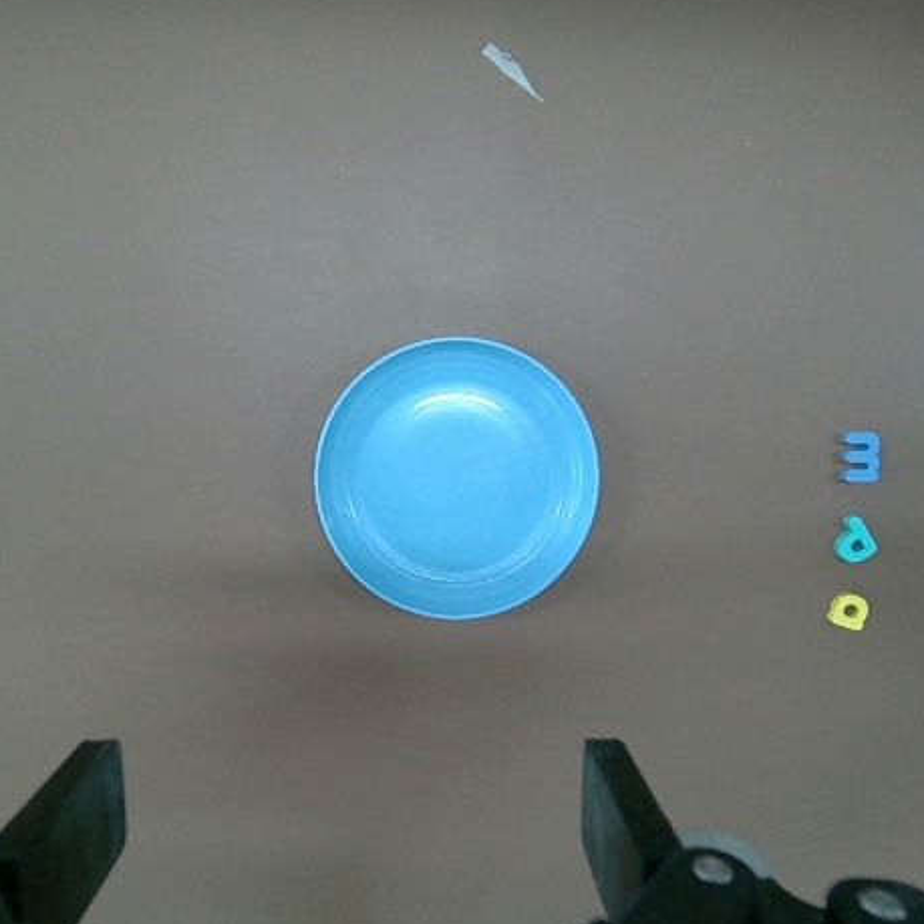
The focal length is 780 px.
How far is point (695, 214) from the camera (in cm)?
55.1
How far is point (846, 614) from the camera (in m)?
0.573
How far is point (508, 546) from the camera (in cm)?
56.2
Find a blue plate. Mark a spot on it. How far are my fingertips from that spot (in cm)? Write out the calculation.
Where the fingertips would meet: pixel (355, 756), depth ≈ 16.4 cm
Blue plate: pixel (459, 464), depth ≈ 55.9 cm
Ahead = object depth - fingertip depth = 55.9 - 16.4 = 39.5 cm
Right of the fingertips ≈ 5.0 cm
Down from the fingertips ≈ -6.1 cm
Total distance = √(ahead² + right² + down²) = √(39.5² + 5.0² + (-6.1)²) = 40.3 cm
